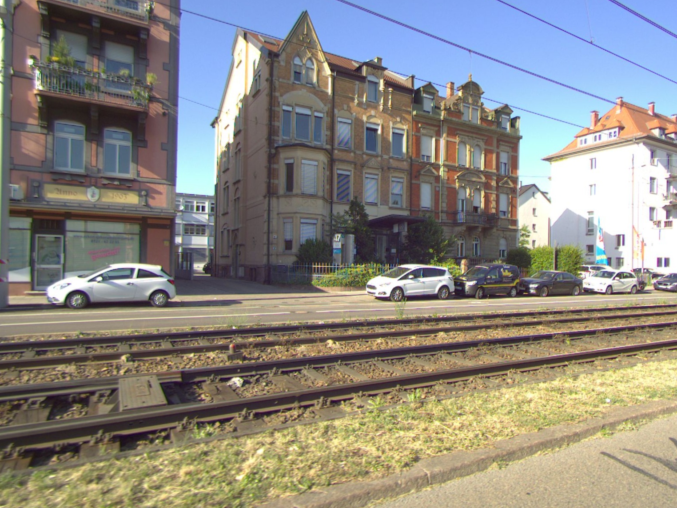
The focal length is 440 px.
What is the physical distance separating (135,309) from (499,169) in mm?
33916

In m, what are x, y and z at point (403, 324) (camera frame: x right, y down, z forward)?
(1.56, 1.61, 10.36)

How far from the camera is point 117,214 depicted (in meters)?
19.4

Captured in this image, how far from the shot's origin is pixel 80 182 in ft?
61.8

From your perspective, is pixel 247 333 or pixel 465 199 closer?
pixel 247 333

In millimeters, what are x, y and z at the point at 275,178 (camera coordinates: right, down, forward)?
(-4086, -4776, 28889)

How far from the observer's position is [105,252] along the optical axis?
63.2ft

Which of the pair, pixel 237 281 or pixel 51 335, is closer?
pixel 51 335

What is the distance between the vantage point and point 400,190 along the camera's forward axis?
1331 inches

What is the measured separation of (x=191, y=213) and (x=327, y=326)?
61420 millimetres

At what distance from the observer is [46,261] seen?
60.8 ft

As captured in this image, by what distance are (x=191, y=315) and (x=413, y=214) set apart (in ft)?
61.3

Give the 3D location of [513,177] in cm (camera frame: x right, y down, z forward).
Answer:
(1614, -674, 3962)

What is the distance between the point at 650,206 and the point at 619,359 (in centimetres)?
5519

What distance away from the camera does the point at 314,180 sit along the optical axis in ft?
94.7

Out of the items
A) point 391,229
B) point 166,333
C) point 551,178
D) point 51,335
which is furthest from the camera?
point 551,178

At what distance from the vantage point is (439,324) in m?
10.6

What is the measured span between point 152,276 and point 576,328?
539 inches

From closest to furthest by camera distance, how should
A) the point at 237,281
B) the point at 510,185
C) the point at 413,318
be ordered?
the point at 413,318
the point at 237,281
the point at 510,185

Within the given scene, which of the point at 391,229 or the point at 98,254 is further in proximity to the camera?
the point at 391,229

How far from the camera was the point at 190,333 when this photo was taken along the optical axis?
28.1ft

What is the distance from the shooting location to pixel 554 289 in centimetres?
2585

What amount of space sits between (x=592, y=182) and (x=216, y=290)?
2024 inches
